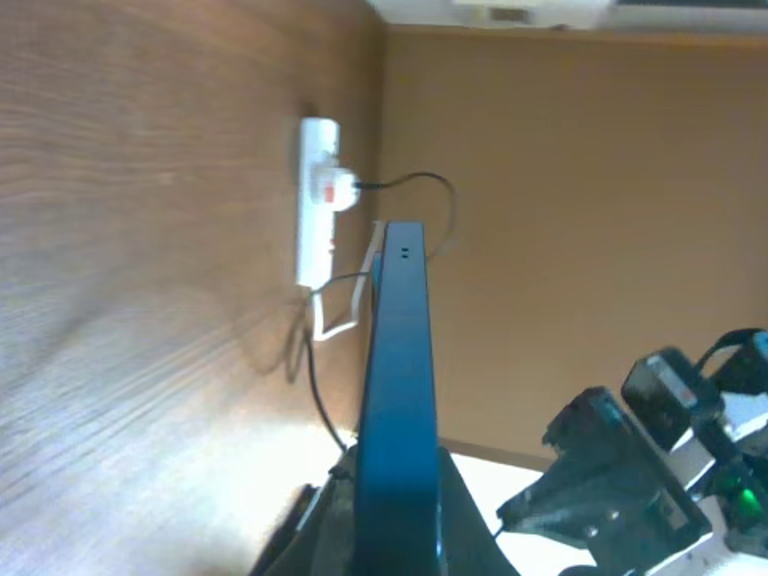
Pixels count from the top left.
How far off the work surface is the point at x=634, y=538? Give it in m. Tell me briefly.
Its height is 0.336m.
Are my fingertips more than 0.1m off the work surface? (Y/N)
Y
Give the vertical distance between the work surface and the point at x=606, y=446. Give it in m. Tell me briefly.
It's 0.316m up.
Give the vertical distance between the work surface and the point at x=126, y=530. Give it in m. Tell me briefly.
Its height is 0.000m.
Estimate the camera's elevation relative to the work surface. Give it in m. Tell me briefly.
It's 0.239m up.
